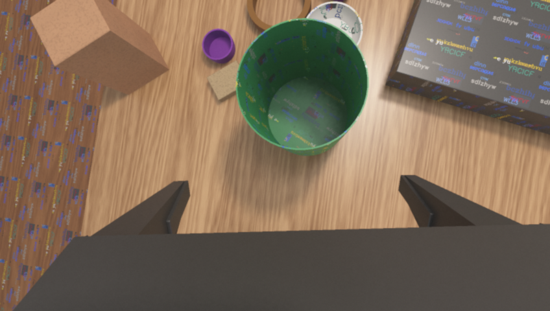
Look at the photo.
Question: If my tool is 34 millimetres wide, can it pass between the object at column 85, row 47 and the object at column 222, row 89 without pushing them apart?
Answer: Yes.

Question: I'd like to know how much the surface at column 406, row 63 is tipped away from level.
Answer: 0 degrees.

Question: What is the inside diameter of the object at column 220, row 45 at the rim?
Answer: 42 millimetres.

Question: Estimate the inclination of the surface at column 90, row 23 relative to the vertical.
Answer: 90 degrees.

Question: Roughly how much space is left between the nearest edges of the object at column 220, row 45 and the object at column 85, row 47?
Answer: 66 millimetres.

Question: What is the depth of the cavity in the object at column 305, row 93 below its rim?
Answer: 190 millimetres.

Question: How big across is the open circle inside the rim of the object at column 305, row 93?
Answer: 118 millimetres.

